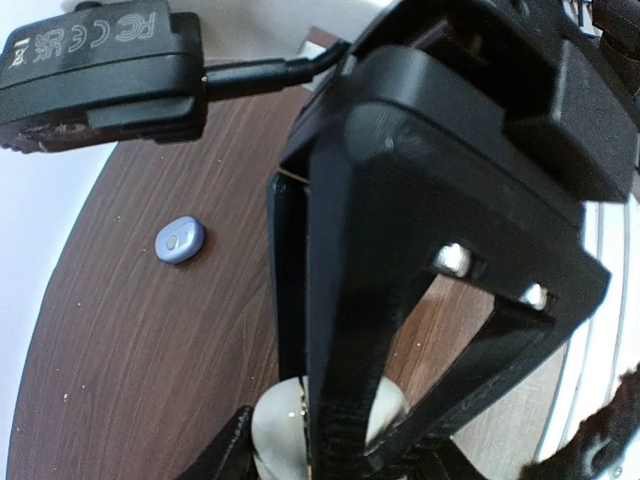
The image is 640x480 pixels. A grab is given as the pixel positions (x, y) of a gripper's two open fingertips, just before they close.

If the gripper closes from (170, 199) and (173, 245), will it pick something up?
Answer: No

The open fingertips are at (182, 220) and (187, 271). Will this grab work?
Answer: Yes

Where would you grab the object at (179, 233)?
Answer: [[186, 210], [193, 277]]

